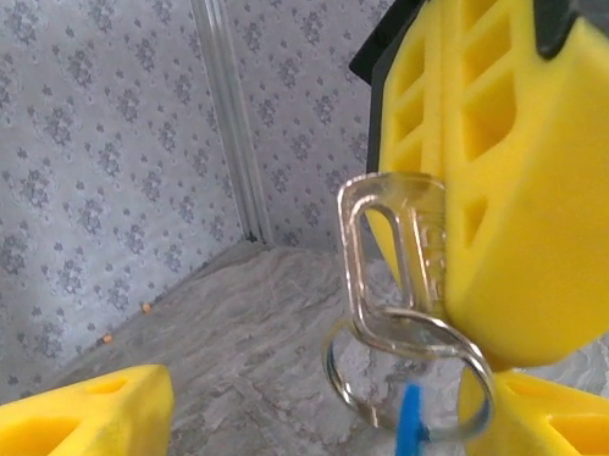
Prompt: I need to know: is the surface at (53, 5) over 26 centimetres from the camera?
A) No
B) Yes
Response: B

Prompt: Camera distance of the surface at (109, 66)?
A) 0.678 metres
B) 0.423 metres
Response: A

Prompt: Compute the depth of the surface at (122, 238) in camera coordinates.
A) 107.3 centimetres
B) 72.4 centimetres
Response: B

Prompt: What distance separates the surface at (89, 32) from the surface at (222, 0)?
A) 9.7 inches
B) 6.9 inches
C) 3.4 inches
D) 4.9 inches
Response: A

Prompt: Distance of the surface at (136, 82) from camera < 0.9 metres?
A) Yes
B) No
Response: A

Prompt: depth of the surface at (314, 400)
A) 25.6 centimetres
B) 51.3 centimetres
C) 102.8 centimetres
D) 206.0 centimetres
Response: B

